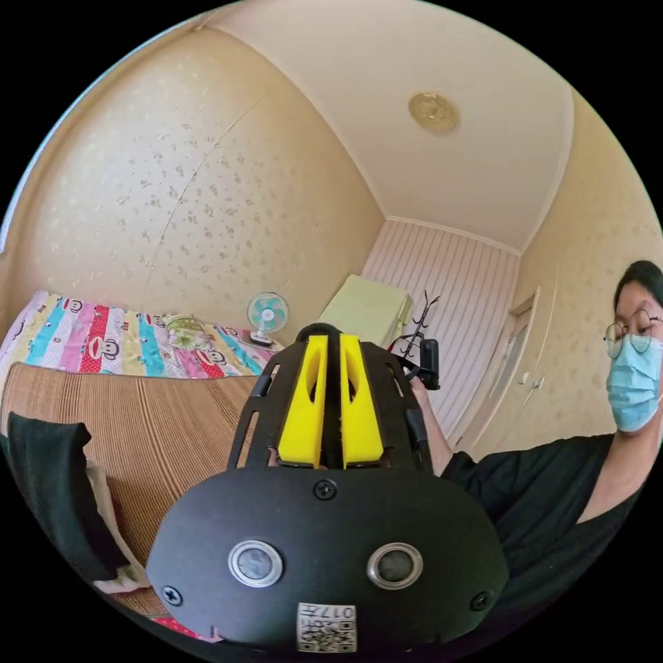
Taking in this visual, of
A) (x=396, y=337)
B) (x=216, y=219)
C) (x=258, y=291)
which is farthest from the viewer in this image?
(x=396, y=337)

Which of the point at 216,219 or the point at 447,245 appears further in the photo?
the point at 447,245

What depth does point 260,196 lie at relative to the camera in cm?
138.1

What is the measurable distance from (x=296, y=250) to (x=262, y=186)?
2.460 ft

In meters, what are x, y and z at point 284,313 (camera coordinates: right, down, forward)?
(-0.430, -0.219, 1.696)

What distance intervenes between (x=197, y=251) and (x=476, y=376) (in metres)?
3.255

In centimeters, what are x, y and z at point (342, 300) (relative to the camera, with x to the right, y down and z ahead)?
(12.3, -52.1, 261.2)

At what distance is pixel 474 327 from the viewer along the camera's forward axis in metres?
2.178

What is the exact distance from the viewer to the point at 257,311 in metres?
1.600

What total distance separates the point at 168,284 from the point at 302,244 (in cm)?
137.7

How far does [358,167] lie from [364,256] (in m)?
1.341

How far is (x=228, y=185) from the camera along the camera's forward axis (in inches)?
44.76

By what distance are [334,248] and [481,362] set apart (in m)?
2.398

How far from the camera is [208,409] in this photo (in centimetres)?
68.8

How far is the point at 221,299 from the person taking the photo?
5.024 ft

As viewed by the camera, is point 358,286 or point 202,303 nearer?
point 202,303

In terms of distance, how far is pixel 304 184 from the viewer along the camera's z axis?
5.331ft

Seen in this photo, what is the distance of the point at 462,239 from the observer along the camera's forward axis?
2.332m

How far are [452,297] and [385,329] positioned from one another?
1087 mm

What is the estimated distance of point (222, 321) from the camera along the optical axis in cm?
161.7

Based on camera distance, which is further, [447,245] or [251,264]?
[447,245]

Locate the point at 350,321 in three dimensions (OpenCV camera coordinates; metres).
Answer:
(0.224, -0.219, 2.495)

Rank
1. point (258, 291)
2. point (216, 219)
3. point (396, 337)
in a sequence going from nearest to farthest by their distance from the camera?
1. point (216, 219)
2. point (258, 291)
3. point (396, 337)
